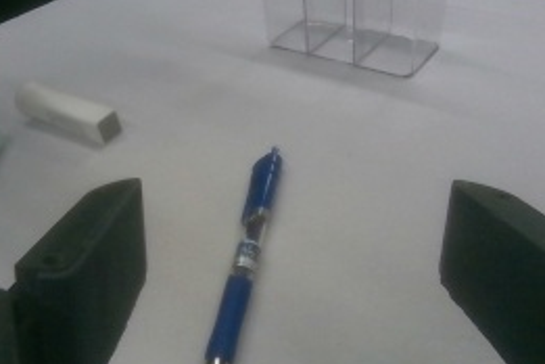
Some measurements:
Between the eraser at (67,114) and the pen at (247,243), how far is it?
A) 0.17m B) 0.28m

A

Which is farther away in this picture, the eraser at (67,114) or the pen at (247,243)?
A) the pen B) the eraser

B

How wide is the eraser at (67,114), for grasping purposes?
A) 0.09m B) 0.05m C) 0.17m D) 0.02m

D

